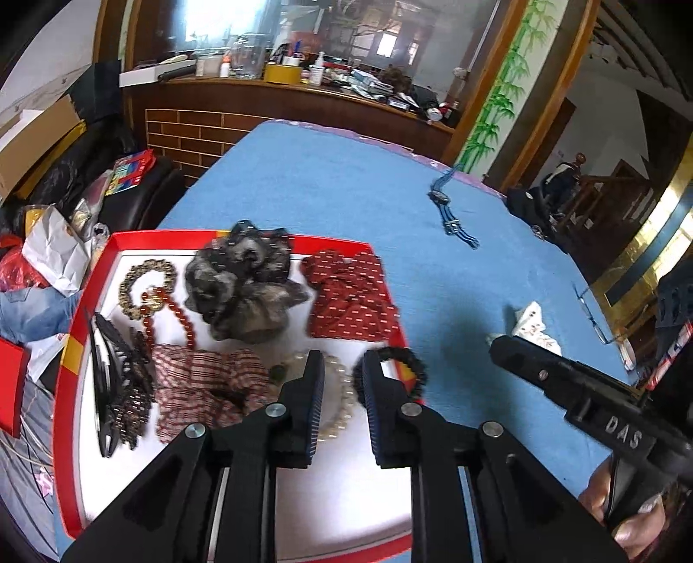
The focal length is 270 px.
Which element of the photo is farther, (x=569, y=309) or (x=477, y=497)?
(x=569, y=309)

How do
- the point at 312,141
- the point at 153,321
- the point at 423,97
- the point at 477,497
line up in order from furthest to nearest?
1. the point at 423,97
2. the point at 312,141
3. the point at 153,321
4. the point at 477,497

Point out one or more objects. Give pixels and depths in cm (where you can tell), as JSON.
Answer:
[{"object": "black bead bracelet", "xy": [411, 364]}, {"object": "plaid scrunchie", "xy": [203, 389], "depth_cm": 13.0}, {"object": "grey-black scrunchie", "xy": [242, 286], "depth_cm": 17.5}, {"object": "red bead bracelet", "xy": [182, 316]}, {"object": "red dotted scrunchie", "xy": [351, 294], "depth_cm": 20.7}, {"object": "red-rimmed white tray", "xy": [89, 299]}]

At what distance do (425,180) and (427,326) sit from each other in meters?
0.368

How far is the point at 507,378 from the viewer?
0.792 feet

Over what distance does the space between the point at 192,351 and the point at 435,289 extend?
0.257m

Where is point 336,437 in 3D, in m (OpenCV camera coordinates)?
(-0.005, 0.102, 0.164)

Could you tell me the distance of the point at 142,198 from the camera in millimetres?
606

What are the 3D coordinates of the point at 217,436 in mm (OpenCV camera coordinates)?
(-39, 46, 67)

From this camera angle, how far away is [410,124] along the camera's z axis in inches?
25.38

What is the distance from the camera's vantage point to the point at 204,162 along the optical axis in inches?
29.76

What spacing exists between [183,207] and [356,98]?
57.7 centimetres

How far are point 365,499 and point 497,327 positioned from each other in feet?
0.817

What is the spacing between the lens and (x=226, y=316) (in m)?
0.165

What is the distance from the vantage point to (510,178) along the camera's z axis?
2.430ft

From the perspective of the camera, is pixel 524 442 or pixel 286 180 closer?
pixel 524 442

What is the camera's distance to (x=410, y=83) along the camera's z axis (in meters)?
0.605

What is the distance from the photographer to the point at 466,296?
30.6 cm
